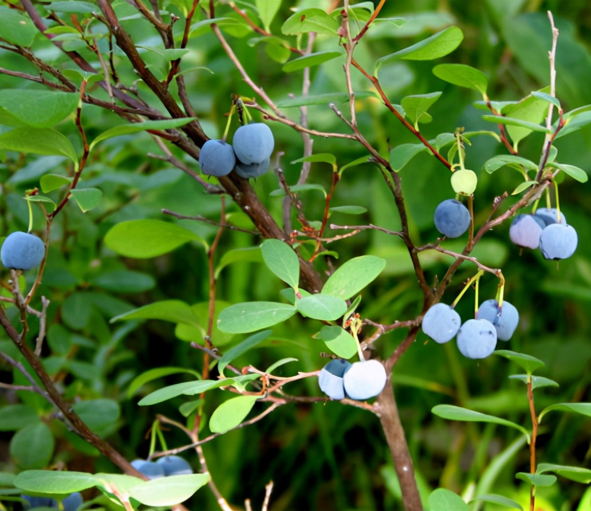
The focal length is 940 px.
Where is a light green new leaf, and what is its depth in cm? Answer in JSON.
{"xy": [141, 128], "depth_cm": 20.0}
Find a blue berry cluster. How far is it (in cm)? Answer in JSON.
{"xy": [239, 152], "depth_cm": 22.3}
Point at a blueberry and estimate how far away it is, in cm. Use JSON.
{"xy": [365, 380], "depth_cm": 20.6}
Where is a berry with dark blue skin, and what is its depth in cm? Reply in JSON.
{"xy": [333, 378], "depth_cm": 21.4}
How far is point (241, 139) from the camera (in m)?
0.221
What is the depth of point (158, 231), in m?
0.257
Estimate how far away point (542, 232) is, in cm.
22.9
